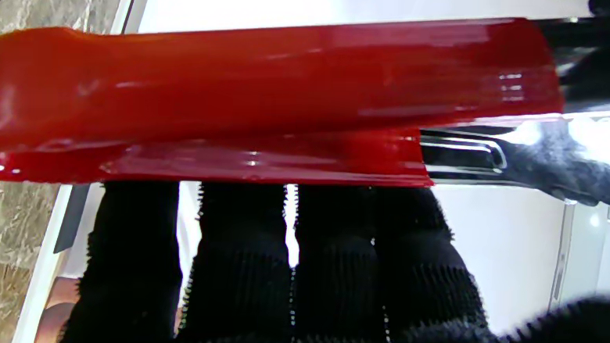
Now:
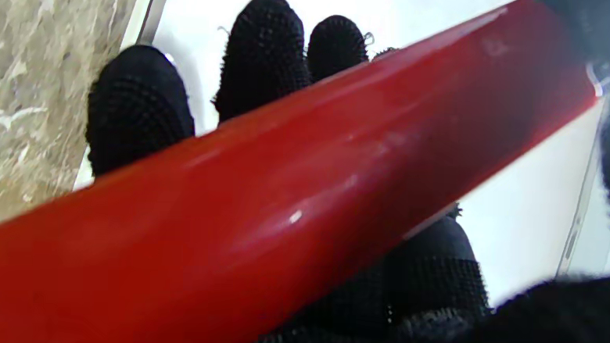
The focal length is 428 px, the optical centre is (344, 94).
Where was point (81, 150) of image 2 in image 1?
[43, 226]
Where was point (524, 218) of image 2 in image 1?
[508, 258]
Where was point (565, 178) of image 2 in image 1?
[544, 213]
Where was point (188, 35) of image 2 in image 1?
hidden
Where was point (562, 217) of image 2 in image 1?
[546, 253]
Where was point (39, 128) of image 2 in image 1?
out of view
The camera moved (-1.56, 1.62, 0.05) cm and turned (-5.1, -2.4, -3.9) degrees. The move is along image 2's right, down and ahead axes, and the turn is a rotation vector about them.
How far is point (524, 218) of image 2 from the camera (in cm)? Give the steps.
Same point in image 1: (508, 258)
Lens distortion: small
Without the rotation = (508, 258) rotated by (5.1, 2.4, 3.9) degrees = (513, 229)
Parallax in x = 513 - 524 = -11 px
Pixels from centre = 513 - 344 = 169 px
Depth = (focal length * move right - pixels from centre * move ahead) / parallax = (428 * (-1.56) - 169 * 0.05) / (-11) = (-667.68 - 8.45) / (-11) = -676.13 / (-11) = 61.5 cm
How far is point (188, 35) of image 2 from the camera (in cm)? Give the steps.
Same point in image 1: hidden, so can't triangulate
Depth: about 59.5 cm
